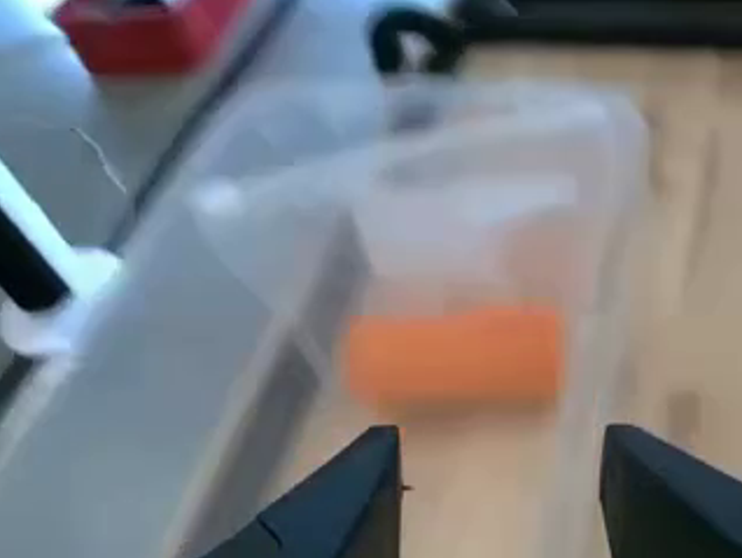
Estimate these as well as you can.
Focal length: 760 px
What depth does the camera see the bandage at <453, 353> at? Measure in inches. approximately 15.2 inches
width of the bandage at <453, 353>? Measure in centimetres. approximately 5.0 centimetres
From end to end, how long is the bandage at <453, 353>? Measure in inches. approximately 4.4 inches
